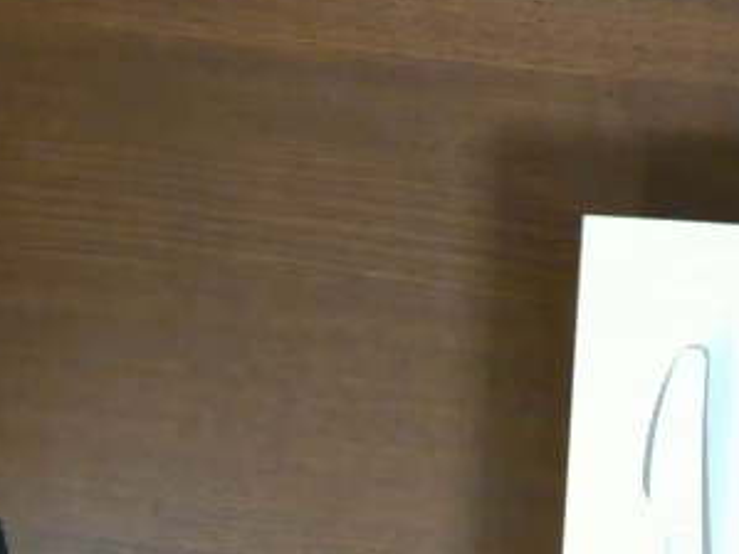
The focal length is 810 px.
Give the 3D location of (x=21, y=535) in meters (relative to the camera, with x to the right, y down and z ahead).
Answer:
(-0.162, 0.120, 0.378)

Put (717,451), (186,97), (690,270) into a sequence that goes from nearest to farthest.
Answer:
(690,270), (717,451), (186,97)

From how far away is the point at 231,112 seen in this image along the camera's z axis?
0.372 m

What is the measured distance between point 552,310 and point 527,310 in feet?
0.037

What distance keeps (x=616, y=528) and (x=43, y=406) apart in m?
0.268

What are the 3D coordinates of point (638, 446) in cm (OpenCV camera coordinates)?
(12.0, 7.6, 35.4)

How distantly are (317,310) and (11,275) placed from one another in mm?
145

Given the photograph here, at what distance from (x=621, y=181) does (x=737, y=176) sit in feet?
0.171

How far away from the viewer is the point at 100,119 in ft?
1.236

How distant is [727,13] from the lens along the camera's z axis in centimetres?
35.6

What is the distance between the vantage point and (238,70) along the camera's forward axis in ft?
1.221

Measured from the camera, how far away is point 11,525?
37.9 centimetres

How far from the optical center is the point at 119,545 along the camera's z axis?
0.375 meters

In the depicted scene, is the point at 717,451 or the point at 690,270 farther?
the point at 717,451

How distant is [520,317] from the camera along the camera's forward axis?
0.362 metres

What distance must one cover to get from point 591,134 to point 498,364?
0.112 metres

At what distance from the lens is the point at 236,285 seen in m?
0.371

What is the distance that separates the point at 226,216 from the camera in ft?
1.220

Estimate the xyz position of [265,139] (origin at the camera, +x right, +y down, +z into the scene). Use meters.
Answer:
(-0.047, -0.063, 0.371)

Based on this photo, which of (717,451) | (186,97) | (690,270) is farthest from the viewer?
(186,97)

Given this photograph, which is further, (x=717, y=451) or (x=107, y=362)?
(x=107, y=362)

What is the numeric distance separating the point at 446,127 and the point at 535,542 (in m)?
0.193
